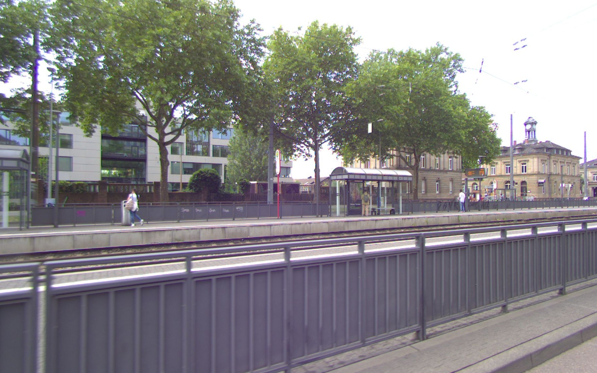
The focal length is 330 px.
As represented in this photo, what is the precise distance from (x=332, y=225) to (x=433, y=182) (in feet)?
144

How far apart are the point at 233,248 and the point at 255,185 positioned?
2904 cm

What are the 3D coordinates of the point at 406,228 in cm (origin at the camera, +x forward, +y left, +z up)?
(1707, -547, -203)

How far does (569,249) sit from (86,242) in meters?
12.3

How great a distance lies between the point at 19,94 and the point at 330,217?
69.2ft

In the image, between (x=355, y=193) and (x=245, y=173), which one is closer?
(x=355, y=193)

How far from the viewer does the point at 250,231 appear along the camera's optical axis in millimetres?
13737

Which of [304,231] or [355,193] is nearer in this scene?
[304,231]

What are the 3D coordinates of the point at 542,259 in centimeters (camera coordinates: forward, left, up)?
(433, -313, -90)

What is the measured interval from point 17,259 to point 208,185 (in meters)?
26.4

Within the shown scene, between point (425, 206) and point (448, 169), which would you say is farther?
point (448, 169)

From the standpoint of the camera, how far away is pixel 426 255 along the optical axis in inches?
274

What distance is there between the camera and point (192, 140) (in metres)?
69.0

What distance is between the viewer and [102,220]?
579 inches

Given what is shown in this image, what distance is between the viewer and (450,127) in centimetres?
3085

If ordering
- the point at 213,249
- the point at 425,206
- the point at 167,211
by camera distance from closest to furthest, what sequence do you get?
1. the point at 213,249
2. the point at 167,211
3. the point at 425,206

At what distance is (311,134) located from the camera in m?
32.5

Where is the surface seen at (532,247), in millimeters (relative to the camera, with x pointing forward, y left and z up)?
(4240, -2948, -733)

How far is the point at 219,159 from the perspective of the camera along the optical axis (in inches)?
2801

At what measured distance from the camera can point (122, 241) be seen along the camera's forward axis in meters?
11.3

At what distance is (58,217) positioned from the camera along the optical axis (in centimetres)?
1387

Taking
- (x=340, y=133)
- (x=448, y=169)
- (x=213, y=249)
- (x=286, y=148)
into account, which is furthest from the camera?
(x=448, y=169)

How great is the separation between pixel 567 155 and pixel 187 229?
96645mm
